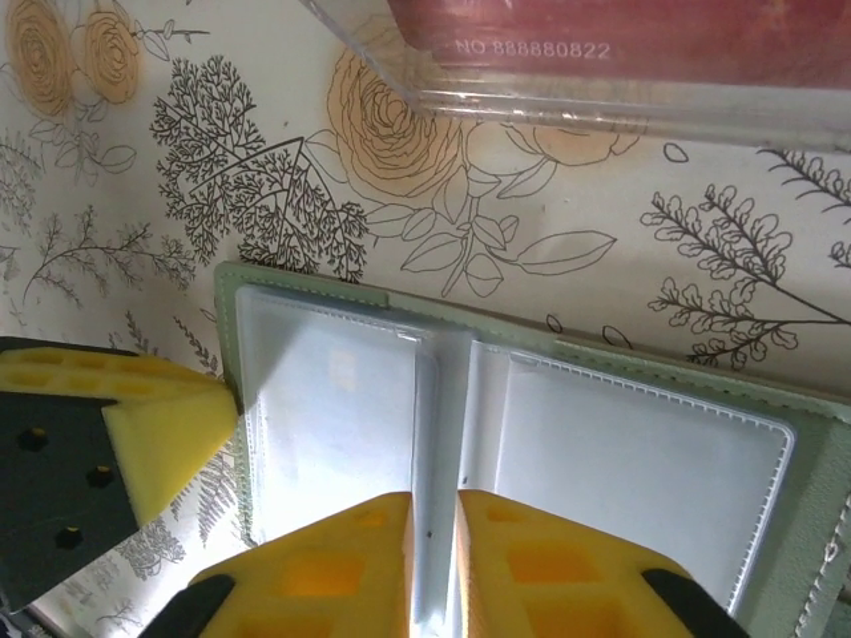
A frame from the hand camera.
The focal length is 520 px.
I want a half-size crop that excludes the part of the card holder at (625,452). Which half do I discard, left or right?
Right.
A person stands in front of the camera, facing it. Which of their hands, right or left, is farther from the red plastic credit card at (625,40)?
Right.
